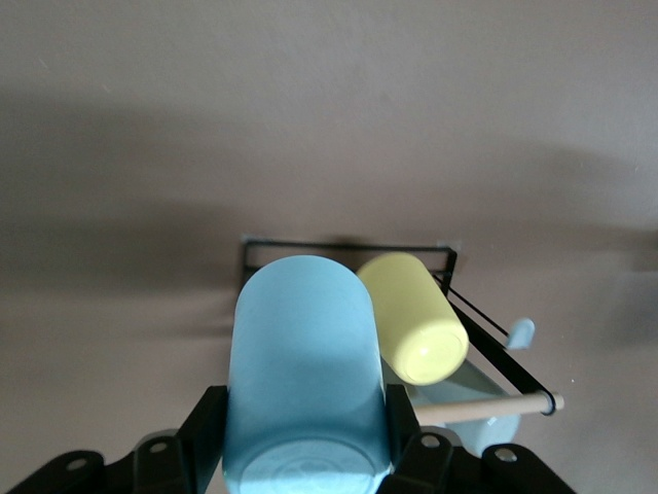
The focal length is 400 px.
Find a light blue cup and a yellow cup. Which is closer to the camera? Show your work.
Light blue cup: pixel (306, 419), depth ~ 12.0 cm
Yellow cup: pixel (422, 333), depth ~ 26.2 cm
Comparison: 12.0 < 26.2
Answer: light blue cup
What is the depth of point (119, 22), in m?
0.29
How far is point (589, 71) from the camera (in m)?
0.42
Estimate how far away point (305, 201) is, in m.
0.38
